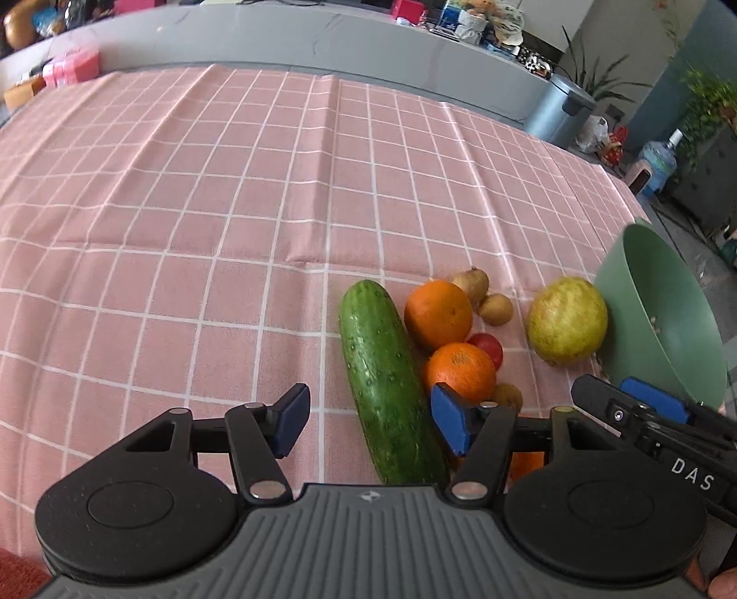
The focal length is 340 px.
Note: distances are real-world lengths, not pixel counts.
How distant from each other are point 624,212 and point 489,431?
57.6 centimetres

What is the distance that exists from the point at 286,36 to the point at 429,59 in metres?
0.656

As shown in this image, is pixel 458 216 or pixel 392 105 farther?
pixel 392 105

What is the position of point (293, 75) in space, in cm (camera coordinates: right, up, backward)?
(-10.4, 31.8, -38.2)

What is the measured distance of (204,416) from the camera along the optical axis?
164mm

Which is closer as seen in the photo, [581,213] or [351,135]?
[351,135]

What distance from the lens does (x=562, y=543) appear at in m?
0.041

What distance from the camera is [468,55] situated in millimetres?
1215

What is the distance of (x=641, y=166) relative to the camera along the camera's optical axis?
1.443 m

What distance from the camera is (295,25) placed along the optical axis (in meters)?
1.072

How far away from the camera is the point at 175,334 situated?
0.182 meters

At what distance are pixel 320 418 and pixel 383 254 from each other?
0.418ft

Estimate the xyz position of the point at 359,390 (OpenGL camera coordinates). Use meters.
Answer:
(-0.005, -0.042, -0.175)

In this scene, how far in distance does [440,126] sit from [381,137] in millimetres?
104

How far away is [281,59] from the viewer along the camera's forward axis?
121.5 cm

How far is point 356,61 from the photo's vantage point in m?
1.260

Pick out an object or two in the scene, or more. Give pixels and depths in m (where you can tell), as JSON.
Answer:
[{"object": "small red fruit", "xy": [488, 347]}, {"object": "green cucumber", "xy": [392, 377], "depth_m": 0.170}, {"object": "big yellow-green pear", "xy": [566, 320], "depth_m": 0.206}]
